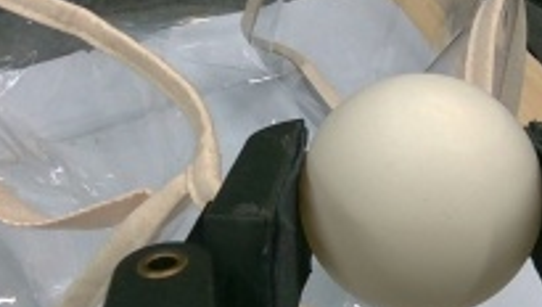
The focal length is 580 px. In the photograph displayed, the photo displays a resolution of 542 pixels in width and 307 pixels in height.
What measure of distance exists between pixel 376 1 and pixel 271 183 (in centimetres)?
43.8

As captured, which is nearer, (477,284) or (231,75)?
(477,284)

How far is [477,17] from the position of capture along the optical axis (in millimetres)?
186

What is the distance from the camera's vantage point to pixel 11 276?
34.0cm

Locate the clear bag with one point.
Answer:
(59, 17)

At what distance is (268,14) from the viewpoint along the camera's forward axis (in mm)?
388

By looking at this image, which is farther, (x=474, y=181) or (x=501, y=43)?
(x=501, y=43)

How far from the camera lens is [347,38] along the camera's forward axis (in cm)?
46.2

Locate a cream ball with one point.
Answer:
[419, 197]

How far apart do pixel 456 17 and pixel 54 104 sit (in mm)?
277

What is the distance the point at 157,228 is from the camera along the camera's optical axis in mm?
172

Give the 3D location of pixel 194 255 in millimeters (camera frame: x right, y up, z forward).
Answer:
(-9, -13, 75)

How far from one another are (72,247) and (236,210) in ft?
0.972

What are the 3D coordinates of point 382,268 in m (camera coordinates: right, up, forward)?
(0.017, -0.017, 0.085)

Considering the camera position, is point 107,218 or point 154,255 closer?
point 154,255

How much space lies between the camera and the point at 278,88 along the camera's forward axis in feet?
1.402

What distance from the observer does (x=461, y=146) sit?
83 mm

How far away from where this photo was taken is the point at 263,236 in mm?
75

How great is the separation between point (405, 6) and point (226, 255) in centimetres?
45.1
